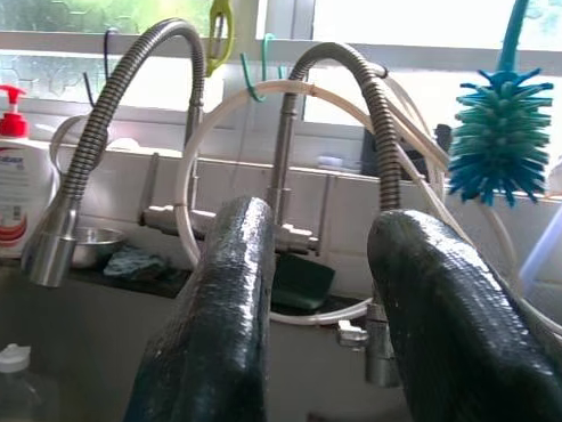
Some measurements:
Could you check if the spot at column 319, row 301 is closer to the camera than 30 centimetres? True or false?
False
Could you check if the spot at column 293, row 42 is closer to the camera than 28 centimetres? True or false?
False
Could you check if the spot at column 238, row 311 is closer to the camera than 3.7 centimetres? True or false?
False
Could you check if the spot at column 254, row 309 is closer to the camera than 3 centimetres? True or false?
False
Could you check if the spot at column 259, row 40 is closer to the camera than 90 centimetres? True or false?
True
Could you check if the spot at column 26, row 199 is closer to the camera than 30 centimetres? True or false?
False
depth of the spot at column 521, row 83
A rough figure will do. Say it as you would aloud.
Thirty centimetres
